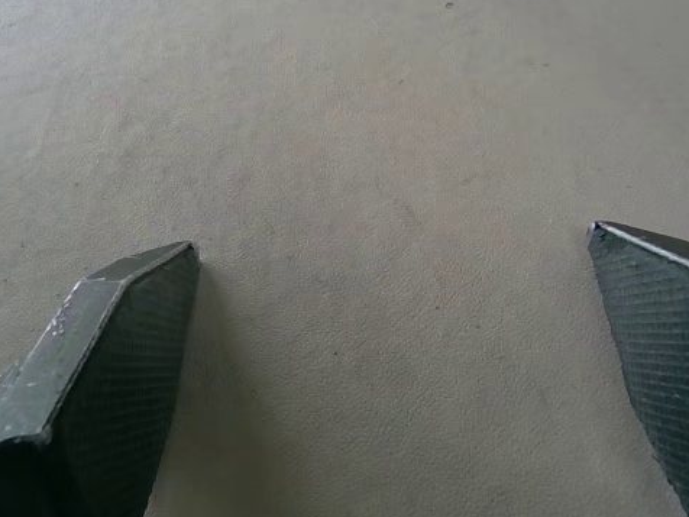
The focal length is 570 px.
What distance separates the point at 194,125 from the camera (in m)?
0.12

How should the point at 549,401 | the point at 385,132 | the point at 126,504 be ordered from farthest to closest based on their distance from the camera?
the point at 385,132
the point at 549,401
the point at 126,504

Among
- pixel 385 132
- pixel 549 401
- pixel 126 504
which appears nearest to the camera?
pixel 126 504

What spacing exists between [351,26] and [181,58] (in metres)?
0.04

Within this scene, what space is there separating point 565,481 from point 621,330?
2.5 centimetres

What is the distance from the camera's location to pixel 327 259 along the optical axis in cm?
10.6

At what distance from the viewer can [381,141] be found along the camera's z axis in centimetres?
11.9

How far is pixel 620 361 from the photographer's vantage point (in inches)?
3.64

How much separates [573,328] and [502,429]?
0.02 meters

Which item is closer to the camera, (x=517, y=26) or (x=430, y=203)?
(x=430, y=203)

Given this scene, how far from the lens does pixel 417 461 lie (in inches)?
3.54

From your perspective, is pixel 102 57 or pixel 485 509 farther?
pixel 102 57

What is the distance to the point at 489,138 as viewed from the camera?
0.393ft

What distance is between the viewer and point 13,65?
0.415 ft

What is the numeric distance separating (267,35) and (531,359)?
9.2cm

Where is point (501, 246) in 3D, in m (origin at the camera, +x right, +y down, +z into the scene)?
(0.030, -0.002, 0.108)

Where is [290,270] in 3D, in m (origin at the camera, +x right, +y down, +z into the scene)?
(-0.010, 0.002, 0.105)

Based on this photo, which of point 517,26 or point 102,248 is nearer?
point 102,248

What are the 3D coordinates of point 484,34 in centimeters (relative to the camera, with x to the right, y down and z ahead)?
(3.4, -5.4, 13.5)

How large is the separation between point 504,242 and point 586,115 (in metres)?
0.04

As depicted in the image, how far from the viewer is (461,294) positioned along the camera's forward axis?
10.3 centimetres

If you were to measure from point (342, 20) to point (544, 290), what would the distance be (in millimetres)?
79

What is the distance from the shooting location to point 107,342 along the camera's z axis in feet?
0.22
